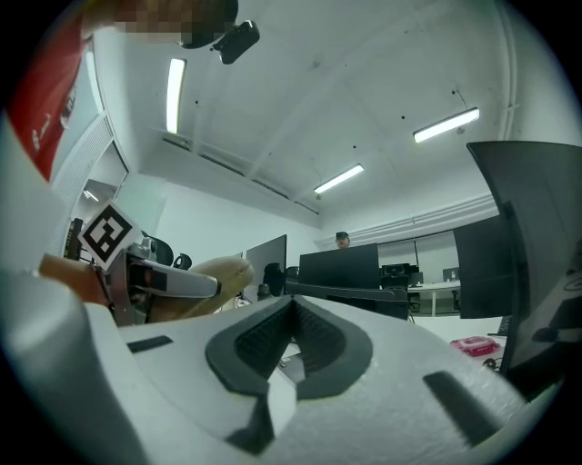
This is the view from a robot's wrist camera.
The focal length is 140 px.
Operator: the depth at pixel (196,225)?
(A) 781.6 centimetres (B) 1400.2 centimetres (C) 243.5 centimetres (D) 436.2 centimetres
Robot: C
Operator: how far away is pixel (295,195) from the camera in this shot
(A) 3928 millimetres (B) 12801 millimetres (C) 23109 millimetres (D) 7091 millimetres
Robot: A
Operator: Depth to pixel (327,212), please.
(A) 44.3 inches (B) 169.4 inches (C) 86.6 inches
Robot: B
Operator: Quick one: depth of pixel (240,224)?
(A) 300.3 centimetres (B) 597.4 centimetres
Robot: A
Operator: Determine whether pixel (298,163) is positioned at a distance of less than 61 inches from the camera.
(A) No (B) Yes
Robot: A
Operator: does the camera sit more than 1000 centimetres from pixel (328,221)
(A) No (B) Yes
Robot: A
